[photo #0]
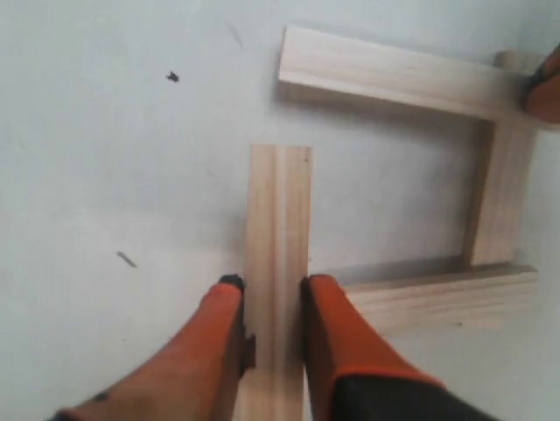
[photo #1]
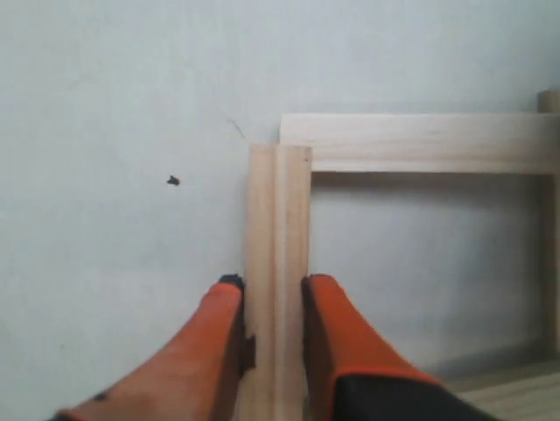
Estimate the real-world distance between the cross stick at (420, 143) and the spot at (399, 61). approximately 3.1 cm
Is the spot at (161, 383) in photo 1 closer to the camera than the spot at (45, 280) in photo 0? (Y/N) Y
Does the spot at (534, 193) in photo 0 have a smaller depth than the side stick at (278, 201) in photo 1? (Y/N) N
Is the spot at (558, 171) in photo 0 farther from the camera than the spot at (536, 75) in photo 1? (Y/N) Y
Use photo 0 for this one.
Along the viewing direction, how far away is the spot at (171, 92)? approximately 15.3 cm
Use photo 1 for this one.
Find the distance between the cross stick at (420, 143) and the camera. approximately 12.4 cm
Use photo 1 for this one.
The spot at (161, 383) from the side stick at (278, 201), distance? approximately 5.8 cm
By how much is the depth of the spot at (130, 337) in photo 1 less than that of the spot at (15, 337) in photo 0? 2.3 cm
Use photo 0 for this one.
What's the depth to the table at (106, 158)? approximately 15.5 cm
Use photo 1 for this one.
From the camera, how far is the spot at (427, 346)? approximately 14.4 cm
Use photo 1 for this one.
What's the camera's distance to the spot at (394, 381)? approximately 6.0 cm
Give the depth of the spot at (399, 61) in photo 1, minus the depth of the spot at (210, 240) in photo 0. -2.8 cm
